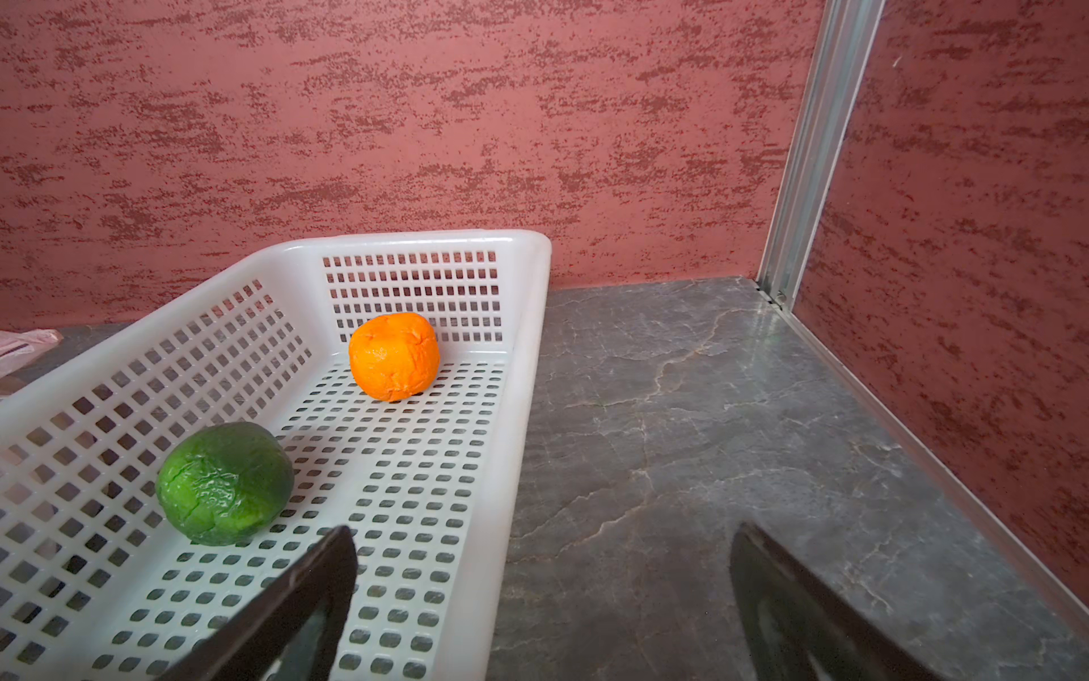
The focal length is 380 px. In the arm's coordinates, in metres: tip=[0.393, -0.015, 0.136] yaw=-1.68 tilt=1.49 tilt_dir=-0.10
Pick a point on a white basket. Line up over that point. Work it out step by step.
White basket: pixel (115, 594)
Where the gripper would land: below the picture
Gap right in the picture ≈ -0.224 m
Gap up in the picture ≈ 0.049 m
Picture right, in the arm's axes = (cos(yaw), sin(yaw)) = (cos(-1.68), sin(-1.68)) = (-0.109, -0.994)
Picture up, in the arm's axes = (-sin(yaw), cos(yaw)) = (0.994, -0.109)
Move = gap right · picture right + gap up · picture up = -0.224 · (-0.109, -0.994) + 0.049 · (0.994, -0.109) = (0.073, 0.217) m
Target = tip + move = (0.393, -0.015) + (0.073, 0.217) = (0.466, 0.202) m
Length of the move = √(0.073² + 0.217²) = 0.229 m
Lined up already (within 0.02 m)? 0.229 ≥ 0.02, so no
